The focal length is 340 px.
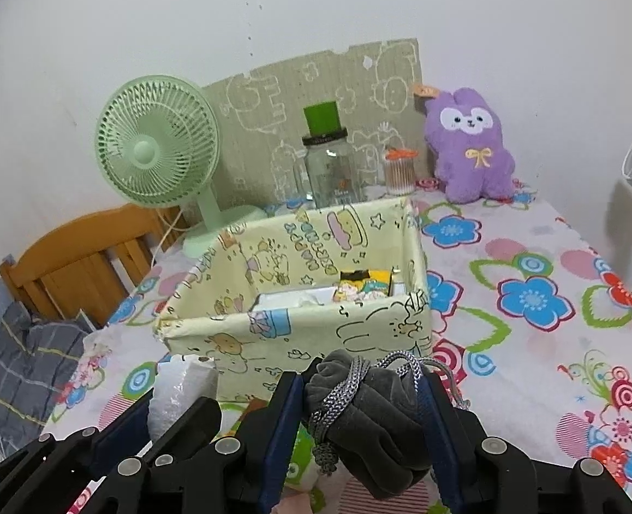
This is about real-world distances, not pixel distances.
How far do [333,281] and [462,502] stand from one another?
0.990 feet

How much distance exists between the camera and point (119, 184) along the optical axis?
1.580 feet

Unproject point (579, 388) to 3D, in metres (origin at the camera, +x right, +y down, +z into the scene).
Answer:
(0.197, 0.095, 0.181)

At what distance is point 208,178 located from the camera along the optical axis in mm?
499

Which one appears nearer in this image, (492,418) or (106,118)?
(492,418)

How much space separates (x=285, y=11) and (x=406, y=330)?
23.95 inches

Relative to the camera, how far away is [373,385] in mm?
118

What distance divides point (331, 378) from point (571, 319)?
25.7 cm

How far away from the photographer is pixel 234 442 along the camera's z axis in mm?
76

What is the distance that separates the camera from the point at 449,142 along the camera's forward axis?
490 mm

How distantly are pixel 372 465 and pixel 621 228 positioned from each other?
905 millimetres

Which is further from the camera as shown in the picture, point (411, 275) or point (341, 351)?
point (411, 275)

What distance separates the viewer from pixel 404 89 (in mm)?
558

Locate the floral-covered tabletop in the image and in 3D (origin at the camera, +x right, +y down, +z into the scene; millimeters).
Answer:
(553, 387), at (177, 95, 192)

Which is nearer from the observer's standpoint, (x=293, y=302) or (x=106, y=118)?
(x=293, y=302)

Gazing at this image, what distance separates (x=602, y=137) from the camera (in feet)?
1.66

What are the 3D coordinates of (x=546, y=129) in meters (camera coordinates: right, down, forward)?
(0.455, -0.279, 0.534)

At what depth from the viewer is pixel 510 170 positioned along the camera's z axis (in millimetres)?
473
